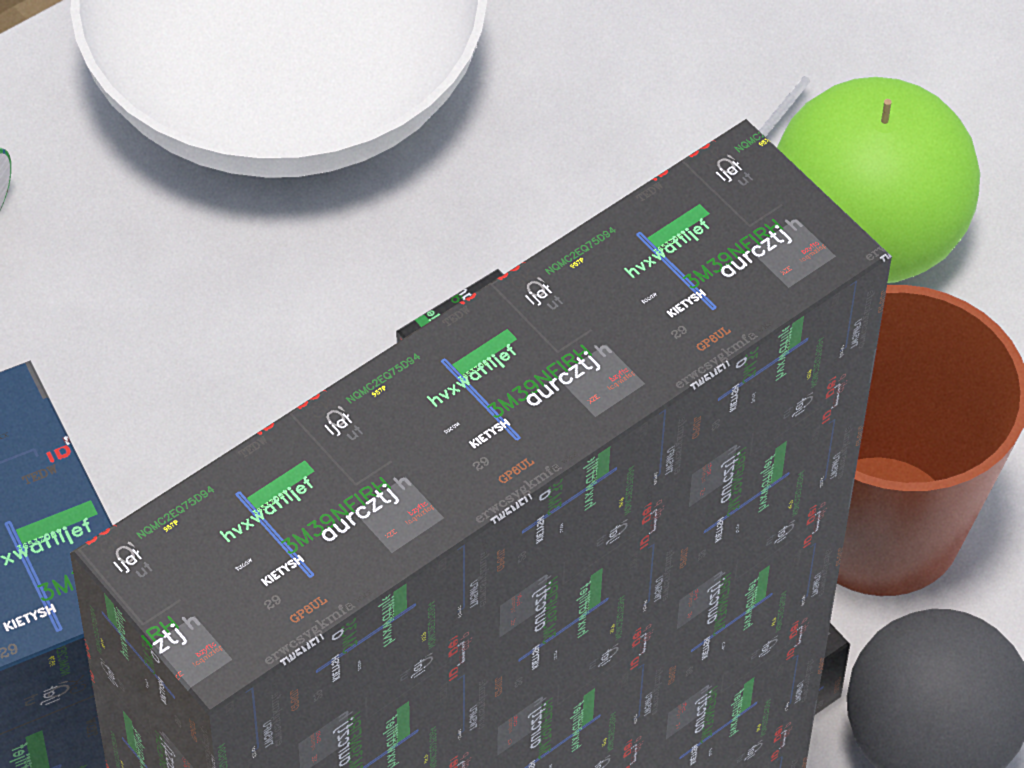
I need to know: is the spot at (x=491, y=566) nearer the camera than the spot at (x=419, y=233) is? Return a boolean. True
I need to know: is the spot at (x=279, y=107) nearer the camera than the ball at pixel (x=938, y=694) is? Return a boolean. False
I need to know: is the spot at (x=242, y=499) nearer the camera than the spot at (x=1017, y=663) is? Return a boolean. True
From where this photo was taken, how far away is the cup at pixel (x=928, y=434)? 116.8 centimeters
